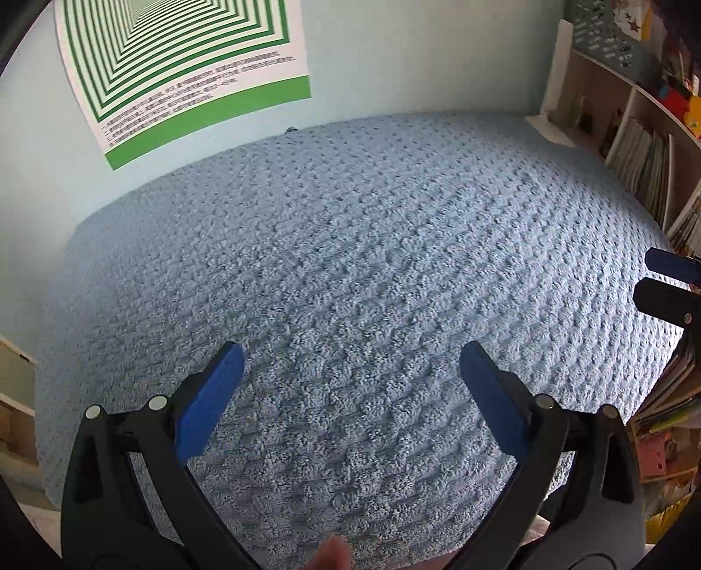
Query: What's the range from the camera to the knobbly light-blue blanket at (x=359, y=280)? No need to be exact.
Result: 289 mm.
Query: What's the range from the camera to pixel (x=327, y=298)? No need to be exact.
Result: 278 mm.
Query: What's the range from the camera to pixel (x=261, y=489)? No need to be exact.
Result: 172 mm.
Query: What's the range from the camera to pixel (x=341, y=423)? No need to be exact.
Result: 208 mm.
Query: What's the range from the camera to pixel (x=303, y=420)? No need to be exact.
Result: 210 mm.
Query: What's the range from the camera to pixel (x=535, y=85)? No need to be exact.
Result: 493 mm.
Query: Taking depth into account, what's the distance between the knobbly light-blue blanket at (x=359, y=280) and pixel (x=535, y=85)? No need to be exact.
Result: 778 mm.
